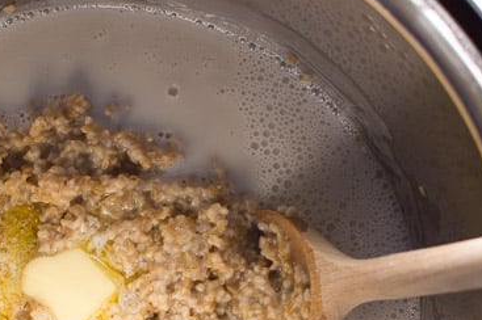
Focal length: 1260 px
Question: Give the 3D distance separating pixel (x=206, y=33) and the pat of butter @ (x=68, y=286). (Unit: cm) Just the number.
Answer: 9.7

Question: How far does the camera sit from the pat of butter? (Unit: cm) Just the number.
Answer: 42.1

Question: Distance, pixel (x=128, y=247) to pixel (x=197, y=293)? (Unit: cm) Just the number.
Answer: 2.8

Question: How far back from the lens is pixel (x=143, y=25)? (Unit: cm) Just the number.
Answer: 42.5

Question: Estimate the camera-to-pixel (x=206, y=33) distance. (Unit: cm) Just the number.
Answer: 42.4

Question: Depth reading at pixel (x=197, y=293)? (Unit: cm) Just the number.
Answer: 41.6

